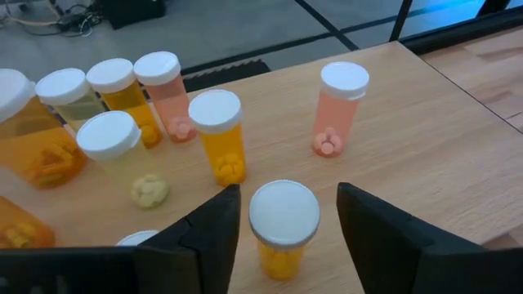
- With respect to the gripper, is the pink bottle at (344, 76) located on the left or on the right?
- Right.
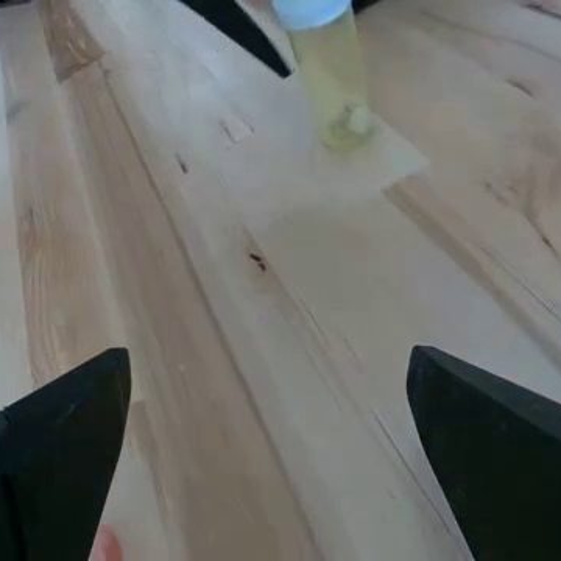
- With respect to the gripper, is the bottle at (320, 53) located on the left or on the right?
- Right.
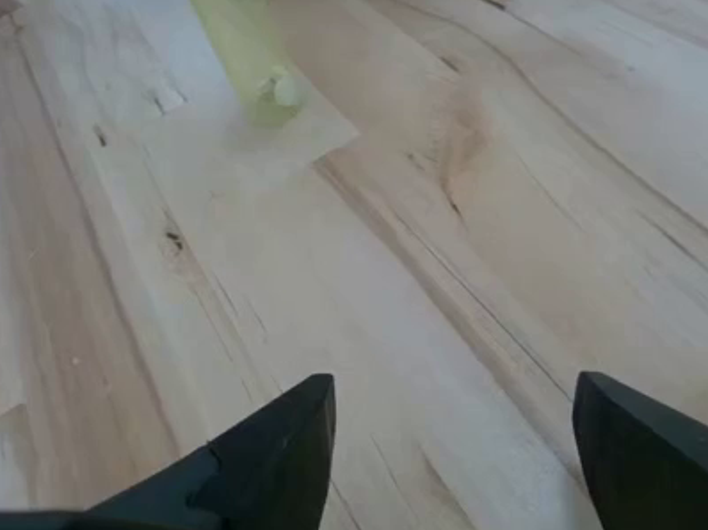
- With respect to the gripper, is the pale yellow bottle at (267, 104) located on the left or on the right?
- Left.
